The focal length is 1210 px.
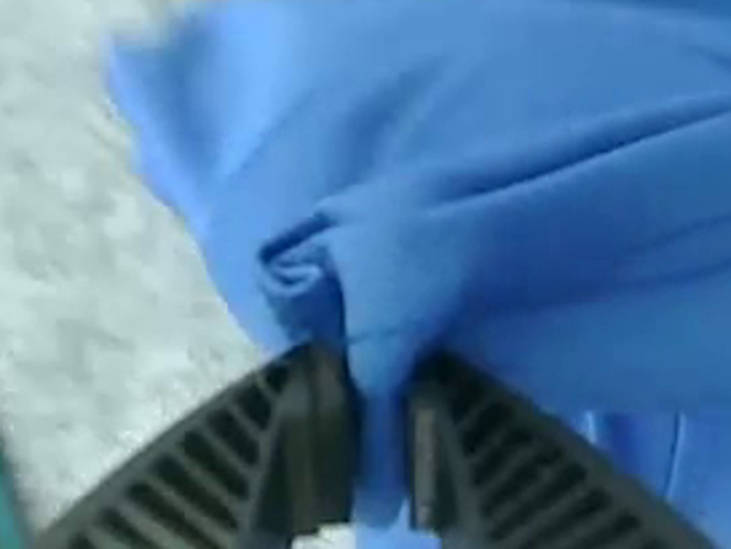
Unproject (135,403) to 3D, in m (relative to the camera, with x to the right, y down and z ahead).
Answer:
(-0.042, 0.023, 0.227)

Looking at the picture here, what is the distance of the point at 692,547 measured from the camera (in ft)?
0.314

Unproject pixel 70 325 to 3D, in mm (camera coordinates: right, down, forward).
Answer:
(-54, 9, 227)

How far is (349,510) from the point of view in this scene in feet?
0.416

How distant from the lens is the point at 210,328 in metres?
0.223

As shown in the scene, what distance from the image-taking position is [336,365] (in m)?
0.129

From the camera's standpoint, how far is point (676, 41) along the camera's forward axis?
0.544ft

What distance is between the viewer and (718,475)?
192 mm

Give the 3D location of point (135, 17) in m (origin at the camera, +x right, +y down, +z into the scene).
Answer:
(-0.042, -0.046, 0.218)

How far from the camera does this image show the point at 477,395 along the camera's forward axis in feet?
0.409

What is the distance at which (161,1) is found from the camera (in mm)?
217

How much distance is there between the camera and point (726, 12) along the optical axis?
174 millimetres
